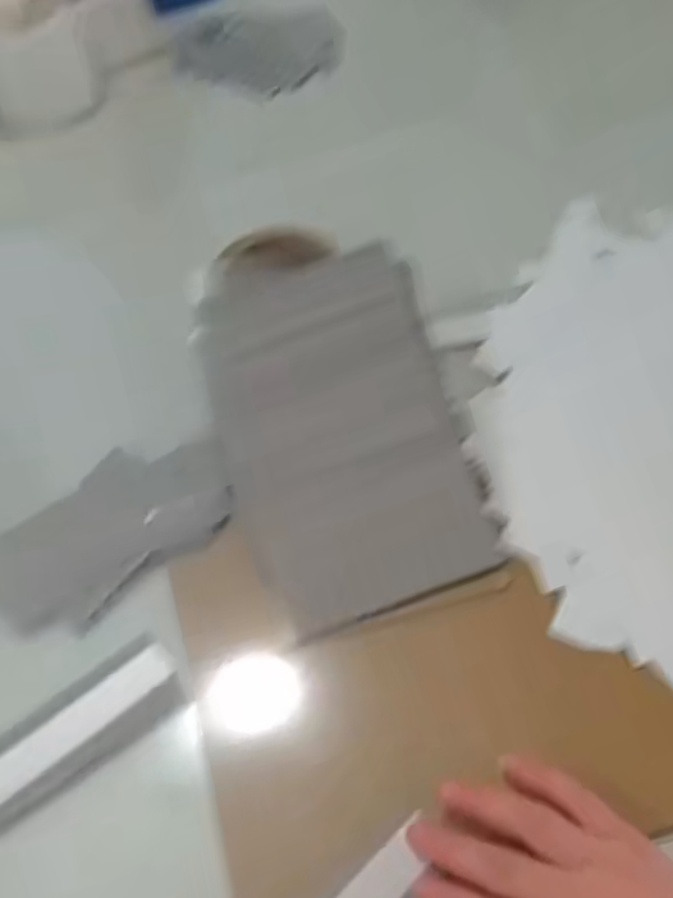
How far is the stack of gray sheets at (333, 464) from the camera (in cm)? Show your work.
Endpoints: (269, 269), (383, 612)
True span ~ 20.6 cm
Apparent span = sqrt((383 - 269)**2 + (612 - 269)**2) = 361 px
Focal length ~ 820 px
Depth = focal length * true span / apparent span = 820 * 20.6 / 361 = 46.8 cm
